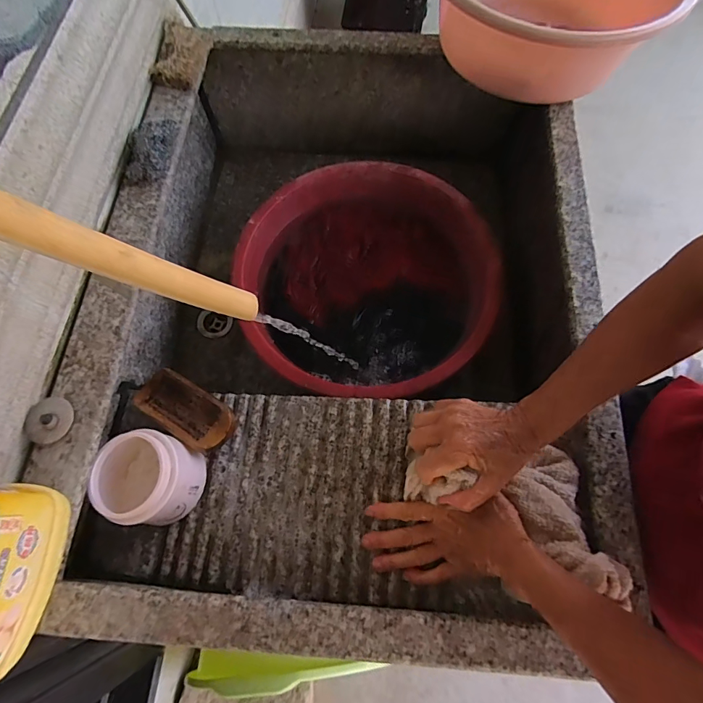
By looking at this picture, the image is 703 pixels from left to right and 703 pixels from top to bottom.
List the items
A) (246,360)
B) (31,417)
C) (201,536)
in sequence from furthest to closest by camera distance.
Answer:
(246,360) > (201,536) > (31,417)

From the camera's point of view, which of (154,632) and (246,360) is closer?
(154,632)

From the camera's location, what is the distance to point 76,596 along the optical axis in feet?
1.214

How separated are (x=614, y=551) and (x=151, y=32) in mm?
827

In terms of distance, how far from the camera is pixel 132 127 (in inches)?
21.09

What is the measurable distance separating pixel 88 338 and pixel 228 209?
1.319 ft

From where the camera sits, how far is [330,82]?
2.223 ft

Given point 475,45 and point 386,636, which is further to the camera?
point 475,45

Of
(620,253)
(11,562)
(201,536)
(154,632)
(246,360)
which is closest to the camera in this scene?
(11,562)

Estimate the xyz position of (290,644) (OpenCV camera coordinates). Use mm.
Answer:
(-53, 252, 355)

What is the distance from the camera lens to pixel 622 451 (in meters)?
0.405

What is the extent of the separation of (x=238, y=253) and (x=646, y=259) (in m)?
1.353

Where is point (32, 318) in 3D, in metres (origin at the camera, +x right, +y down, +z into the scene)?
(-0.318, -0.033, 0.412)

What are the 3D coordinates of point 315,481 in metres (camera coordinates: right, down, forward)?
(-0.041, 0.148, 0.469)

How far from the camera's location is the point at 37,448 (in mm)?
416

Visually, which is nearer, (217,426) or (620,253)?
(217,426)

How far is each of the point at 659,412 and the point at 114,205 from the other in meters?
0.665

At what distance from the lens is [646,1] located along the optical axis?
0.737m

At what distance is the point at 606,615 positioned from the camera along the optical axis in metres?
0.304

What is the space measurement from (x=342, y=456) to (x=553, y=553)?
226mm

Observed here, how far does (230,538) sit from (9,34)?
0.476 m

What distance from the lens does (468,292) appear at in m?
0.628

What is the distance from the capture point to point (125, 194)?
524 mm
